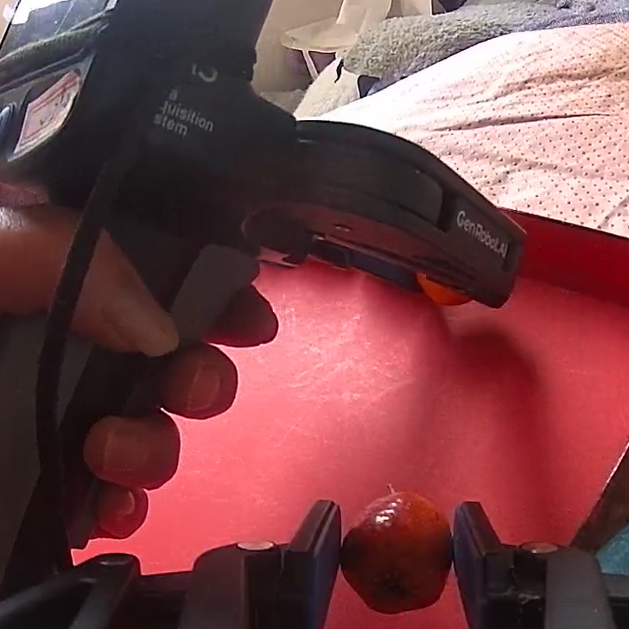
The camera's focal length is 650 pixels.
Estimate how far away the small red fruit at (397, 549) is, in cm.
14.2
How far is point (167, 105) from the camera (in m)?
0.105
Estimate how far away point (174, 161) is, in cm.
11.1
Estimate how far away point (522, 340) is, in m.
0.261
